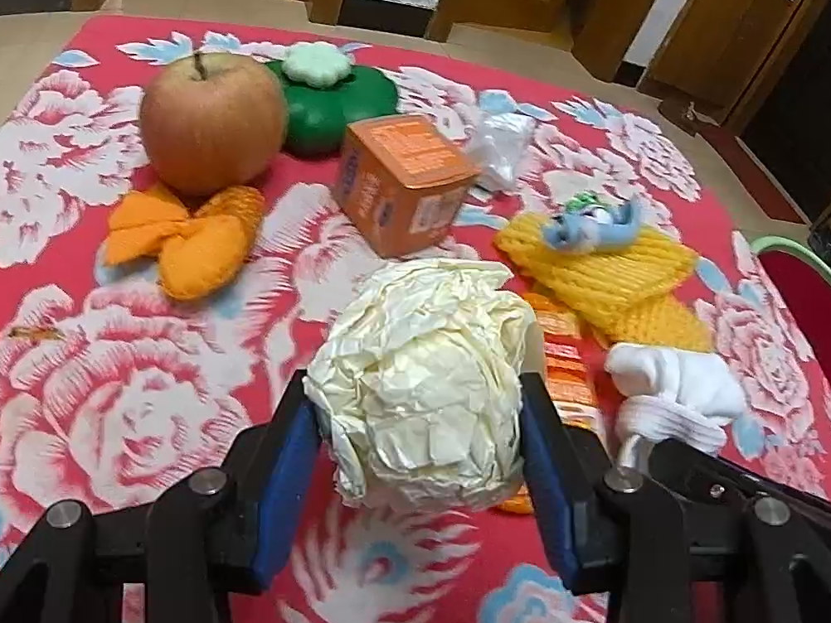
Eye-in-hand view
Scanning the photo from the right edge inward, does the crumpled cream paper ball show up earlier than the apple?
yes
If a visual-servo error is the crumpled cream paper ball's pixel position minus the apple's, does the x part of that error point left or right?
right
